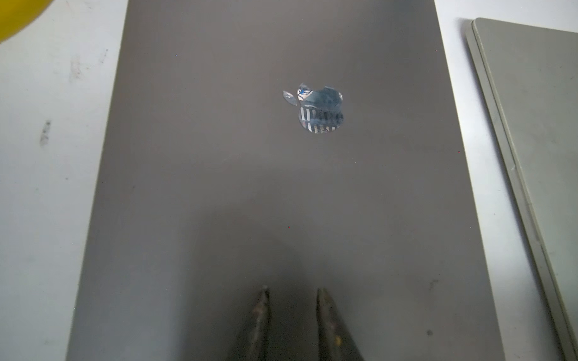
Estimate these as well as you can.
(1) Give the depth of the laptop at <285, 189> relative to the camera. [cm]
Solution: 11.0 cm
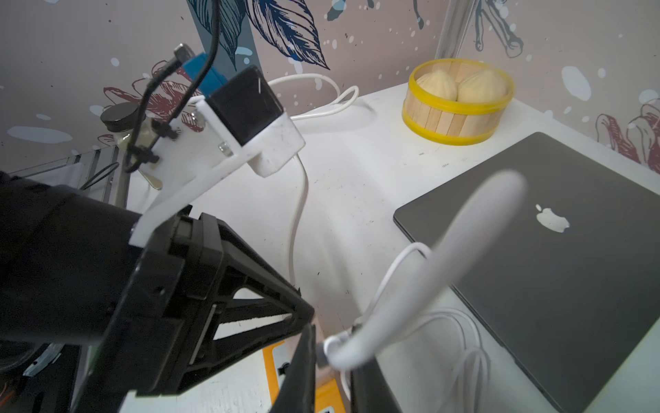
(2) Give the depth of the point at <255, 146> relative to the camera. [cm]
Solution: 10.6 cm
